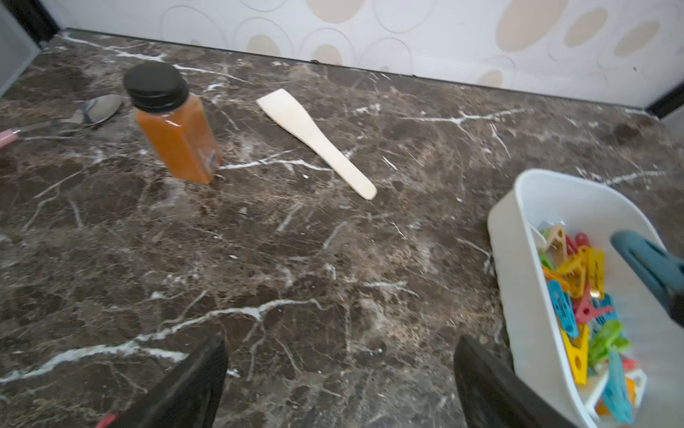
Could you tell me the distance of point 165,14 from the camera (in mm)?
375

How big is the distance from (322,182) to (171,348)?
21.1cm

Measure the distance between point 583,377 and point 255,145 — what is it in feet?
1.338

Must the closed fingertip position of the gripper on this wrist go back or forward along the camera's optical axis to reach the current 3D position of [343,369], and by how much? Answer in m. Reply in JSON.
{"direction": "forward", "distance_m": 0.119}

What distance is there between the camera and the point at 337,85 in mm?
391

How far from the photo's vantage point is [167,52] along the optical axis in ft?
1.190

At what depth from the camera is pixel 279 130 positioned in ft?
1.076

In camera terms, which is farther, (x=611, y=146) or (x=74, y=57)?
(x=611, y=146)

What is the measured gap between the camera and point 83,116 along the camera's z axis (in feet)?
0.923

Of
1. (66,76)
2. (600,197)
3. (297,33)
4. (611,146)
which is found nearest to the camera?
(600,197)

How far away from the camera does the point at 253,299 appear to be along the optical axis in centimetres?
22.8

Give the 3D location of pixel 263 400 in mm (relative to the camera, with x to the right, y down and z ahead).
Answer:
(-62, 143, 196)

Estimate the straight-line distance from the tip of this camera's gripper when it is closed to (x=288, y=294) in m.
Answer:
0.150

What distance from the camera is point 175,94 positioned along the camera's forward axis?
0.629ft

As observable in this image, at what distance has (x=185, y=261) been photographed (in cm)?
23.4

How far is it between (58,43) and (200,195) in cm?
32.0

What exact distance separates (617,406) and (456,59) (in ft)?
1.629

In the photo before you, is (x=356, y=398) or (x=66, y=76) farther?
(x=66, y=76)

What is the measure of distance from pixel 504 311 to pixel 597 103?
544 mm

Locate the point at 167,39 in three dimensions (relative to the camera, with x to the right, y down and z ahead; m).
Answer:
(-0.287, -0.271, 0.401)

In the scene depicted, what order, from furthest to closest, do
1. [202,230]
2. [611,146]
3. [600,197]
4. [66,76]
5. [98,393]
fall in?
[611,146]
[66,76]
[600,197]
[202,230]
[98,393]

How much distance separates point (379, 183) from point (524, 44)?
15.99 inches

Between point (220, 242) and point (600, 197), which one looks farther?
point (600, 197)

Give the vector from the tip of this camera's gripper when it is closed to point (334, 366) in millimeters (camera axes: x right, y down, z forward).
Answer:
(-4, 78, 119)

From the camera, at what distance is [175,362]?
0.197m

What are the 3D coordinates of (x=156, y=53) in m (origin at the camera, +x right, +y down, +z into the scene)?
(-0.272, -0.223, 0.358)

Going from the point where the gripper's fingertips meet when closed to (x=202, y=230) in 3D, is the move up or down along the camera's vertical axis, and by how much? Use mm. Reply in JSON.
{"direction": "up", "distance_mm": 33}
